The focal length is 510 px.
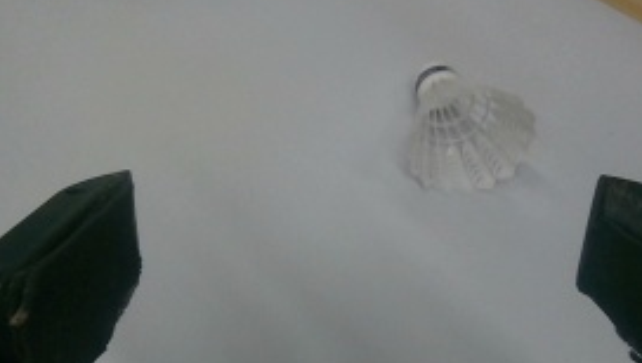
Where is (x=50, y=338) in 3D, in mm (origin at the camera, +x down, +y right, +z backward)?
(19, -32, -61)

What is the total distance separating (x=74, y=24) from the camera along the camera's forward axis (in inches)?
12.30

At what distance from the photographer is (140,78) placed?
293 millimetres

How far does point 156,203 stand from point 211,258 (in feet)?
0.131

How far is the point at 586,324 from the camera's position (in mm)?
235

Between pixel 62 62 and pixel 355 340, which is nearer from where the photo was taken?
pixel 355 340

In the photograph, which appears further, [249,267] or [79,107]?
[79,107]

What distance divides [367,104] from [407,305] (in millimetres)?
123

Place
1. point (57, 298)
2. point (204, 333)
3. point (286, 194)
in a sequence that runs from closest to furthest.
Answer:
point (57, 298) → point (204, 333) → point (286, 194)

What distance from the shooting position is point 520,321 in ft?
0.763

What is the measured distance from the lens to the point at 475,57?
0.341m

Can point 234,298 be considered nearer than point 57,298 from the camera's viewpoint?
No

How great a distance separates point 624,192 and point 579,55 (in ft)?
1.030

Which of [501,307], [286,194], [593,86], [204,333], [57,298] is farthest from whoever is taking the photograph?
[593,86]

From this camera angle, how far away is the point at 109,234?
7.3cm

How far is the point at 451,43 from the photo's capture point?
1.139 ft

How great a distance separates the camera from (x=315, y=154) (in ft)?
0.905

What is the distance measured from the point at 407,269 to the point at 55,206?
19.0 centimetres

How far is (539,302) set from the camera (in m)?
0.239

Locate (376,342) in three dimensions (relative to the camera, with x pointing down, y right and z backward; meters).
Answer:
(0.068, 0.023, -0.219)

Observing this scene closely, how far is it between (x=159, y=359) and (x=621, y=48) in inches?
14.24

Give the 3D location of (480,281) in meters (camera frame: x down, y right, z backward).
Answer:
(0.047, 0.074, -0.242)

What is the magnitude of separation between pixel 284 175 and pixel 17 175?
0.131m
